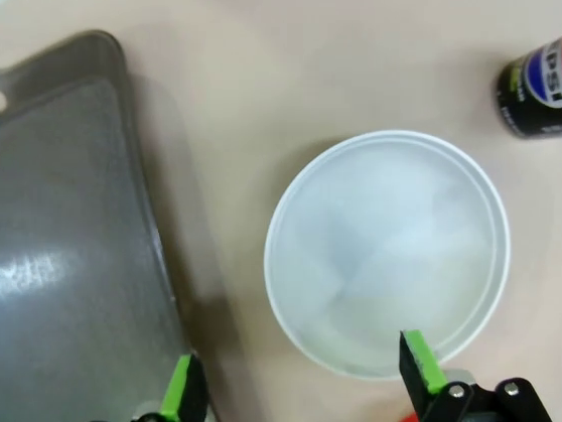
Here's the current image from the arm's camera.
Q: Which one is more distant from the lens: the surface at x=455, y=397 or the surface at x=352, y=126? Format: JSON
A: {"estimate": "surface at x=352, y=126"}
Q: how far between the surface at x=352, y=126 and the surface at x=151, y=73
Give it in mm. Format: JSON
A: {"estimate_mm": 117}
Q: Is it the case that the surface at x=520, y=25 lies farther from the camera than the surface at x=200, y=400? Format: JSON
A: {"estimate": true}
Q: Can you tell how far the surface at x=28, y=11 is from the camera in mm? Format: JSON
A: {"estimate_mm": 186}
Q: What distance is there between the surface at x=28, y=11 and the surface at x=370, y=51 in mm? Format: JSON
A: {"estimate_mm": 235}
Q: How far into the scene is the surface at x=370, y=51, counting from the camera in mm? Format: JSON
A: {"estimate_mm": 184}
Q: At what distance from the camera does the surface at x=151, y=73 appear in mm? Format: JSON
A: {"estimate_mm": 190}
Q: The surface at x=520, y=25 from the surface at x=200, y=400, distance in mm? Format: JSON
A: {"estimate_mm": 266}
